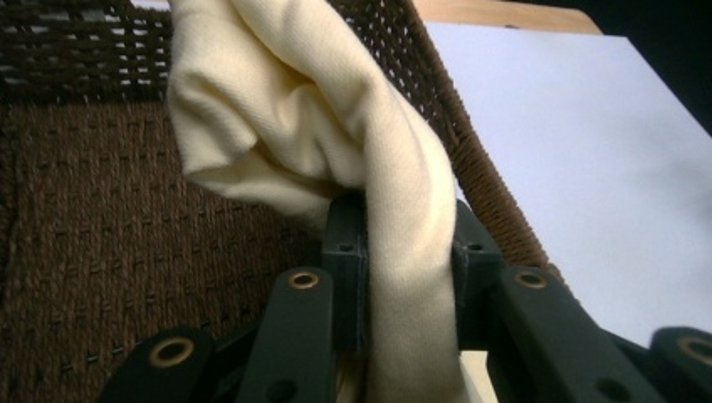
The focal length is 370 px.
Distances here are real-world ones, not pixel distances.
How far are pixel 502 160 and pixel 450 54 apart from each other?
0.16m

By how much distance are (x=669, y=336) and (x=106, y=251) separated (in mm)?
257

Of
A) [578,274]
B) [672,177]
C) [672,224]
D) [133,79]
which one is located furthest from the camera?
[672,177]

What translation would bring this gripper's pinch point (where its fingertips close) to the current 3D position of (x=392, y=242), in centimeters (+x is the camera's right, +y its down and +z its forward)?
(-0.2, 0.2, -3.3)

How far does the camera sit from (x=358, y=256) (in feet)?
0.26

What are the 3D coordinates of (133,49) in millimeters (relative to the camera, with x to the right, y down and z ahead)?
(-152, -104, 247)

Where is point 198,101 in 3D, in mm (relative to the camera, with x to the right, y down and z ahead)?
(-37, -23, 85)

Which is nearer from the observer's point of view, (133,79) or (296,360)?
(296,360)

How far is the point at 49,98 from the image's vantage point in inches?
9.88

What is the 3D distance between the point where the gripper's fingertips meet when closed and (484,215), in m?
0.11

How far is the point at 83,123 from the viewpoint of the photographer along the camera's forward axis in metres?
0.25

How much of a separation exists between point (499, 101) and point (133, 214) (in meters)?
0.39

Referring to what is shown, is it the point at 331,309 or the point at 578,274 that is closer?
the point at 331,309

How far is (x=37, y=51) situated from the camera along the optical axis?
0.23 m

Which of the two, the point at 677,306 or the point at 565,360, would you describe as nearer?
the point at 565,360

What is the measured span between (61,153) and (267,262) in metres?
0.15

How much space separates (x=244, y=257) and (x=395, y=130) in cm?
18.7

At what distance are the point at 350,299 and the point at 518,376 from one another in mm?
35

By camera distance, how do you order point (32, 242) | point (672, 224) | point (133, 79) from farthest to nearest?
point (672, 224), point (133, 79), point (32, 242)

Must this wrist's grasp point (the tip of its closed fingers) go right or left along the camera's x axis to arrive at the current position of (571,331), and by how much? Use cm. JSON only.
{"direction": "right", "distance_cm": 2.5}

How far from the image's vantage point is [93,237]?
21.9cm

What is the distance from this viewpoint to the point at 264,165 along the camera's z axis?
9.9 cm

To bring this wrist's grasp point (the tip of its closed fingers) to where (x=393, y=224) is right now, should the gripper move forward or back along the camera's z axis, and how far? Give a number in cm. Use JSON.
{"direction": "back", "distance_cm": 3.3}

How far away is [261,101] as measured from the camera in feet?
0.29

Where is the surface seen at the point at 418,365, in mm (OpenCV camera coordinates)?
(14, 36, 79)

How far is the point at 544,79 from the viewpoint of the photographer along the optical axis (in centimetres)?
49.5

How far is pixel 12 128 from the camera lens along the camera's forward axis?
0.23 metres
